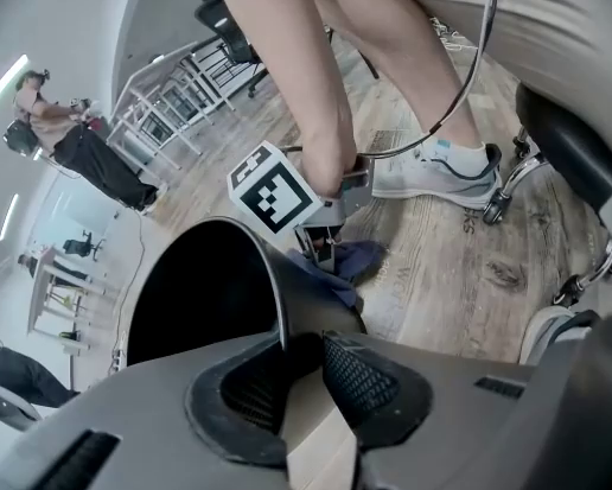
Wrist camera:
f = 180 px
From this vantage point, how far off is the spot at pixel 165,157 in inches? roughly 55.4 in
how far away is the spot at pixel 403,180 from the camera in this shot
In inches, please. roughly 12.5 in
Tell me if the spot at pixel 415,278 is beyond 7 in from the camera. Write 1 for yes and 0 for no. 1
